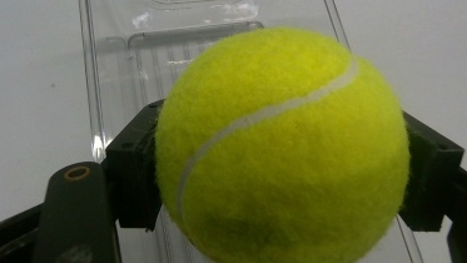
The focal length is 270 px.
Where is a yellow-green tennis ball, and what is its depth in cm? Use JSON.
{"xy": [282, 147], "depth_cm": 5.6}
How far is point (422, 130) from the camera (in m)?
0.080
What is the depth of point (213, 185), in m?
0.059
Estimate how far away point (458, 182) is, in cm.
7.3
